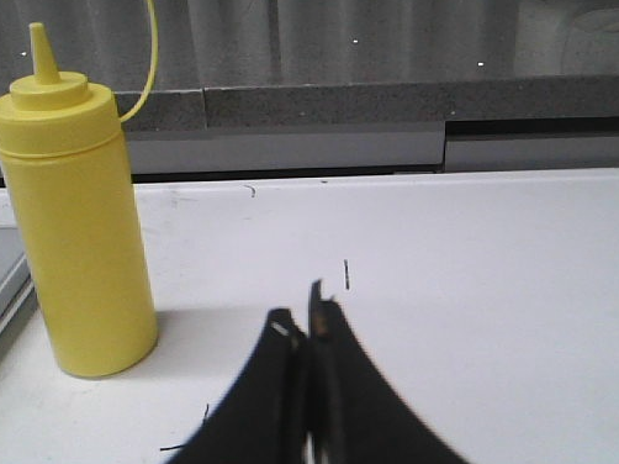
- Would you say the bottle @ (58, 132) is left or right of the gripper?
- Left, no doubt.
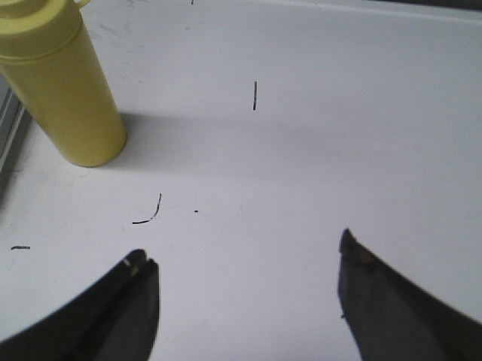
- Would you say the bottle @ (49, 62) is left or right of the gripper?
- Left, no doubt.
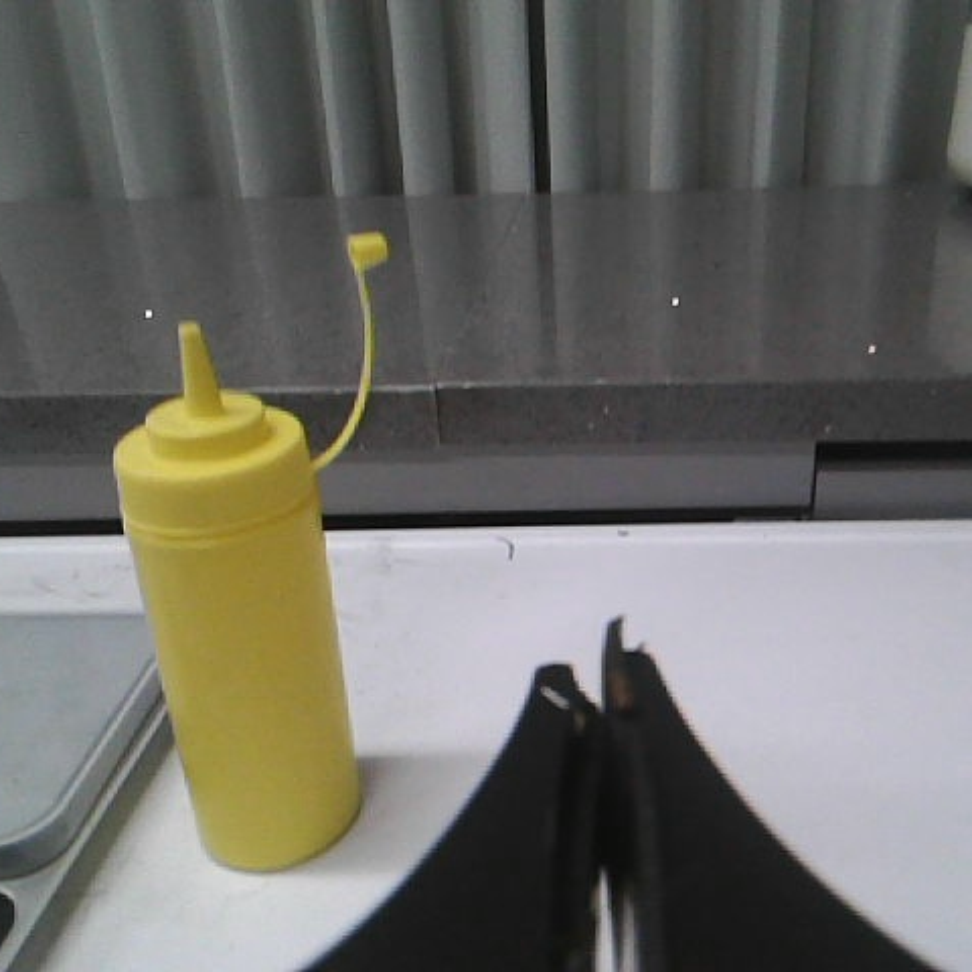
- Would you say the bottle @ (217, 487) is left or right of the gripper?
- Left, no doubt.
